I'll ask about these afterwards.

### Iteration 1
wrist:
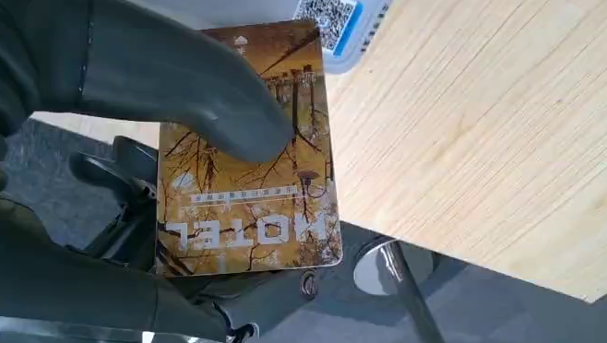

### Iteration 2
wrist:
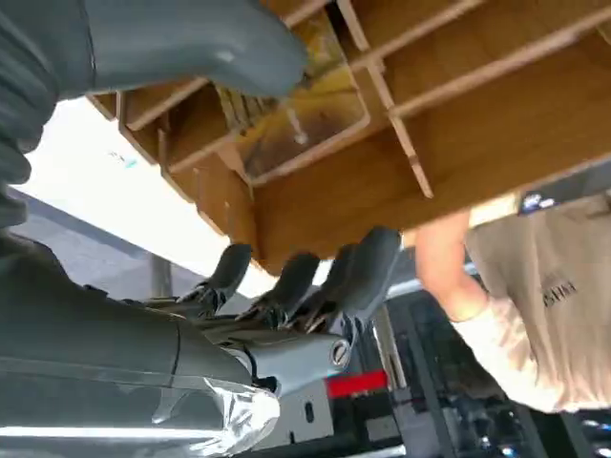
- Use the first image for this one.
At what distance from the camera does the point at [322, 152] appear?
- 0.122 meters.
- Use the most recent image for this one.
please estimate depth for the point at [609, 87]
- 0.178 meters.
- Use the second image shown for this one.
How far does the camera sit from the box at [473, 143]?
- 0.199 meters.
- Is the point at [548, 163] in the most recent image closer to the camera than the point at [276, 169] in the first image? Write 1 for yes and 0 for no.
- 0
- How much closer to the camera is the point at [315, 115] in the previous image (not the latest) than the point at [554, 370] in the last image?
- 0.547 meters.
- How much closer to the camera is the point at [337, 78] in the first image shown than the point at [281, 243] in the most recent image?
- 0.034 meters.
